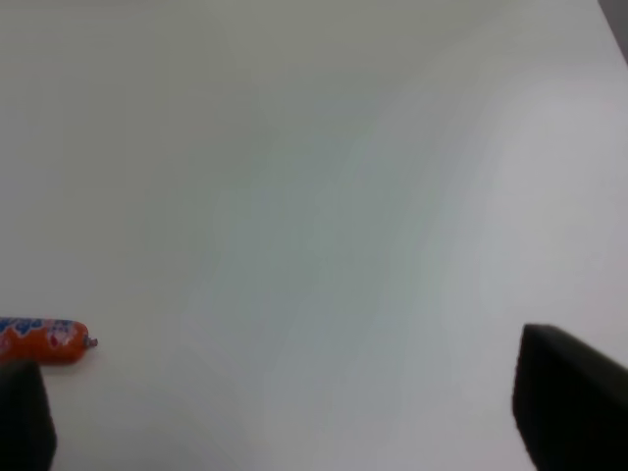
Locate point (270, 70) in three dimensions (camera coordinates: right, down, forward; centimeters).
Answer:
(-4.5, -16.2, 55.0)

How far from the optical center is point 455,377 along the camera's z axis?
0.385m

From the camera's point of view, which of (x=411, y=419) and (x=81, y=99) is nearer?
(x=411, y=419)

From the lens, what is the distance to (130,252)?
0.434 metres

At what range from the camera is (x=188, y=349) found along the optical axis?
39.3 cm

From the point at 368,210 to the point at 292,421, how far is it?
17.2 centimetres

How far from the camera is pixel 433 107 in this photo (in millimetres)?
526

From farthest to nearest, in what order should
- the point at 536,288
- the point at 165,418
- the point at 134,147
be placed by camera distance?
the point at 134,147 → the point at 536,288 → the point at 165,418

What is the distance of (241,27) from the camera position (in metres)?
0.585

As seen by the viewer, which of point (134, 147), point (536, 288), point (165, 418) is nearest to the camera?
point (165, 418)

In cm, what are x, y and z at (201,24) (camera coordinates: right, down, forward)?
(-11.4, -21.7, 58.7)

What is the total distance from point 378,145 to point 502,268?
0.477 ft

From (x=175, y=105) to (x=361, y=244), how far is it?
0.212m

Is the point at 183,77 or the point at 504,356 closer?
the point at 504,356

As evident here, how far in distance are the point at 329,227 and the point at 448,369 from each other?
5.35 inches

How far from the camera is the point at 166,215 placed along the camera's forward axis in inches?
17.87

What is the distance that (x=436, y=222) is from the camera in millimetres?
455

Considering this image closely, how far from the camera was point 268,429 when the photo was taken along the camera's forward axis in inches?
14.33

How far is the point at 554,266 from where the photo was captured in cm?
43.4

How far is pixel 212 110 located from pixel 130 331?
213 mm

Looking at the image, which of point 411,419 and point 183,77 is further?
point 183,77

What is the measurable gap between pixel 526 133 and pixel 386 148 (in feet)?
0.395

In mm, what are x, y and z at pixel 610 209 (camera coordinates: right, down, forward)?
(223, -29, 465)
